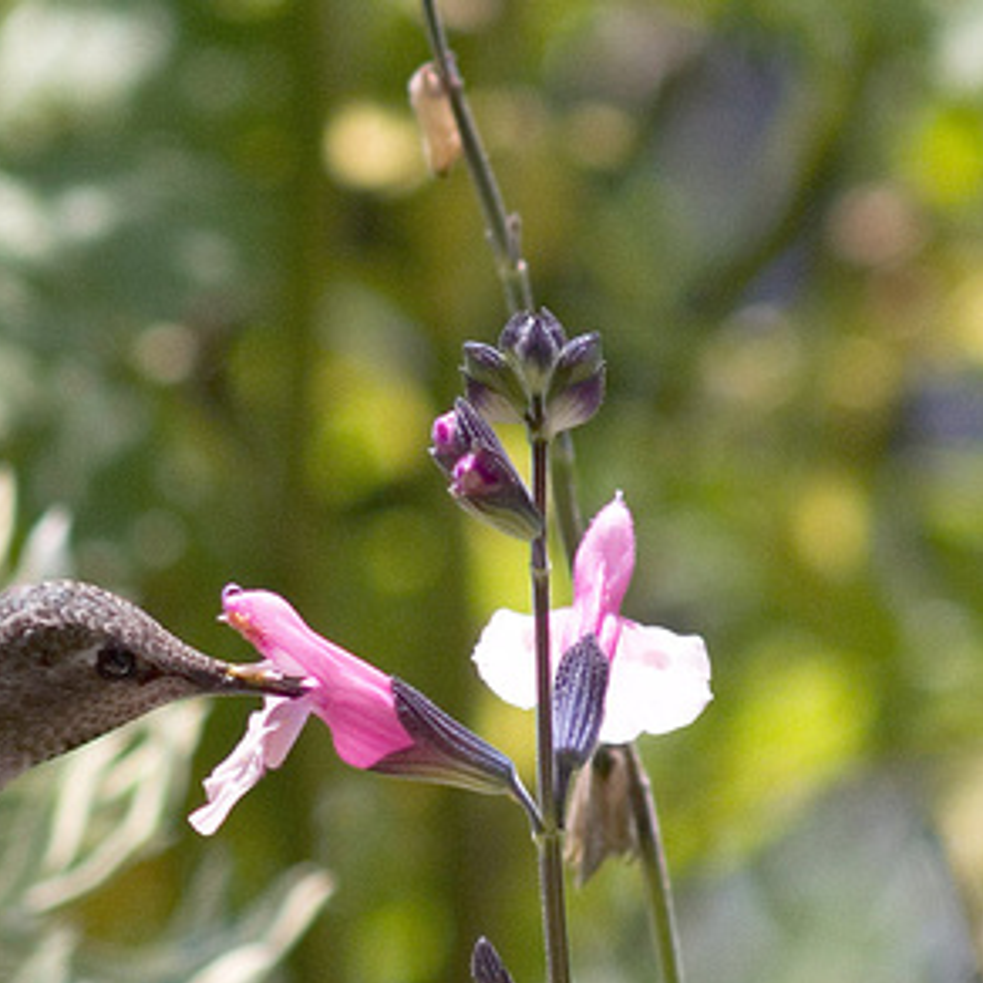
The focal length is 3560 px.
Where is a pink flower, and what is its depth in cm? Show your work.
Pixel: (348, 712)
Endpoints: (223, 617), (520, 782)
Apparent size = √((520 - 223)² + (782 - 617)²) = 340 px
Actual size ≈ 3.1 cm
Depth = focal length × actual size / apparent size = 3560 × 3.1 / 340 = 32.5 cm
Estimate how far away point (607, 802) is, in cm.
33.9
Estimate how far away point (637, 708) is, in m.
0.313
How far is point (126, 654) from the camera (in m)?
0.353
